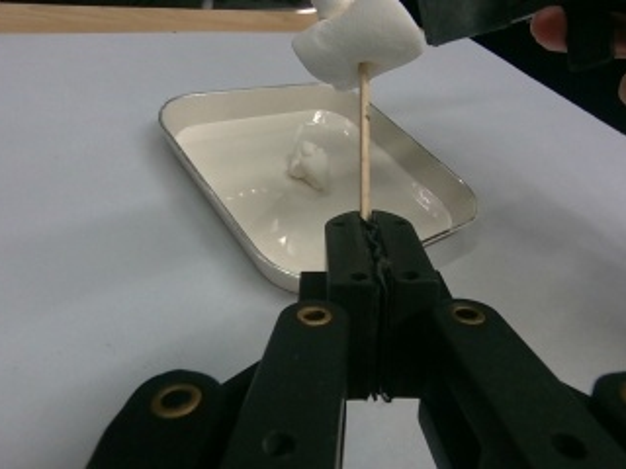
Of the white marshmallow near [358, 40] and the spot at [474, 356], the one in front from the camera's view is the spot at [474, 356].
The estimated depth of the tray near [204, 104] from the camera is 25.6 centimeters.
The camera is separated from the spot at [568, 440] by 4.8 centimeters.
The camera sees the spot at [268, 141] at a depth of 26.8 centimeters.
